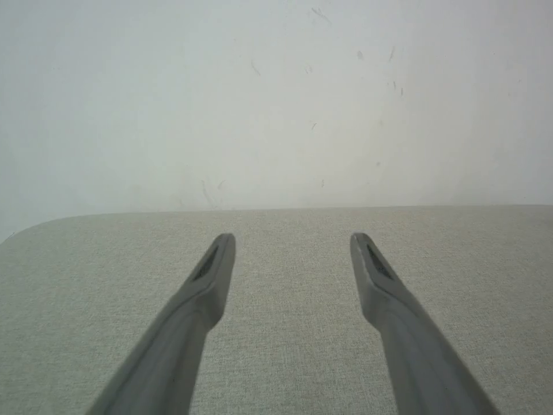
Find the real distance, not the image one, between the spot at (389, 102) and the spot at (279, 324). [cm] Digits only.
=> 51.2
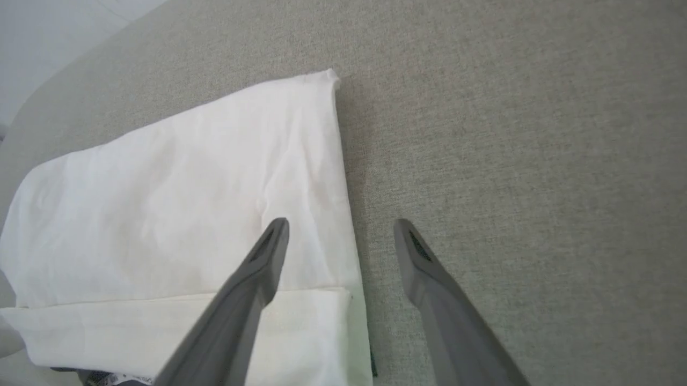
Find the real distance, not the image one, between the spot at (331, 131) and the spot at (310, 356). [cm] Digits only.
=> 11.5
